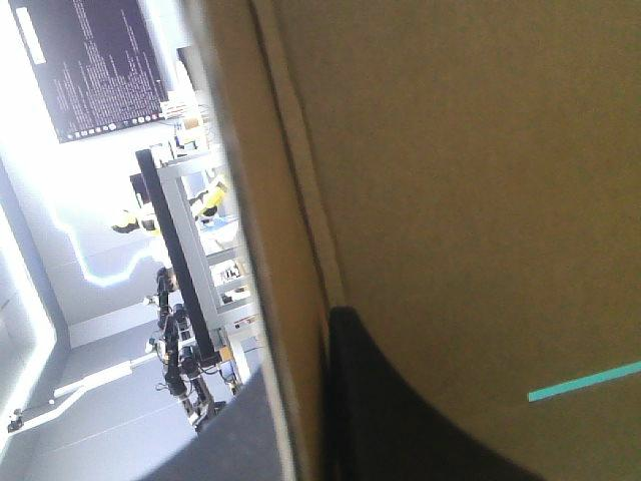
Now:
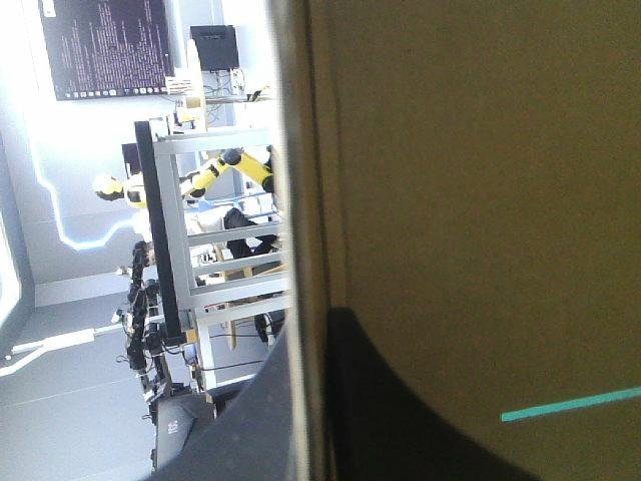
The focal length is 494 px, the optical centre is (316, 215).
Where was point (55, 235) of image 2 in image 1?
[80, 275]
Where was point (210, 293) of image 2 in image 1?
[238, 308]
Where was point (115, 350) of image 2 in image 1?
[154, 379]
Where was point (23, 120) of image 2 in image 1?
[30, 168]
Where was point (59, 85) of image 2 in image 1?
[60, 128]
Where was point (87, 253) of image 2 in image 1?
[113, 287]
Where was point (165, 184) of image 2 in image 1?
[176, 208]
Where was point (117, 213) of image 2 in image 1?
[135, 245]
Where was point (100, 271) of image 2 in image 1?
[128, 303]
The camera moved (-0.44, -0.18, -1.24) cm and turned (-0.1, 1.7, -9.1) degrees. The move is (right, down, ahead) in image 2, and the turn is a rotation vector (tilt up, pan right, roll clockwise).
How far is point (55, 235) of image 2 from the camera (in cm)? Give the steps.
Match in image 1: (80, 275)
Lens distortion: small
With the camera's turn undone = (80, 275) rotated by (0.1, -1.7, 9.1) degrees = (55, 235)
Shift in x = 55 - 55 = 0 px, too small to triangulate
Depth: about 420.0 cm
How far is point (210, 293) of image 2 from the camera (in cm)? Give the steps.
Match in image 1: (238, 308)
Lens distortion: small
With the camera's turn undone = (238, 308) rotated by (0.1, -1.7, 9.1) degrees = (209, 293)
Shift in x = 209 - 210 = -1 px, too small to triangulate
Depth: about 172.2 cm
